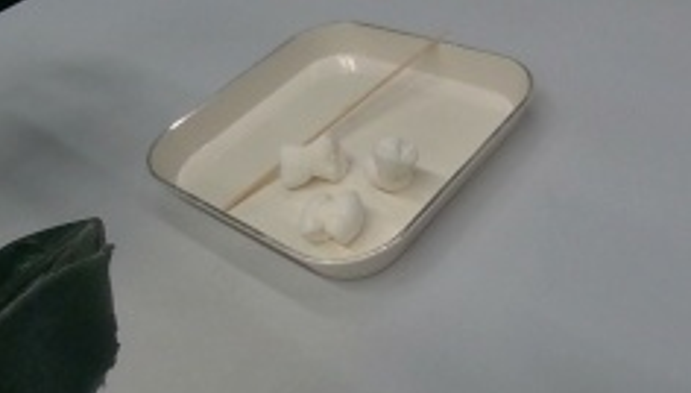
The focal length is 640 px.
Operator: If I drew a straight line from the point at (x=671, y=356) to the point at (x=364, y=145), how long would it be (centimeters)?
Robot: 16.4
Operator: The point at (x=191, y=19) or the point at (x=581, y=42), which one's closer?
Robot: point at (x=581, y=42)
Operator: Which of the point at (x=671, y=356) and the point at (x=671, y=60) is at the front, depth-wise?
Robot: point at (x=671, y=356)
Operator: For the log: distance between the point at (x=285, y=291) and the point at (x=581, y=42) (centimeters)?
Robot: 21.1
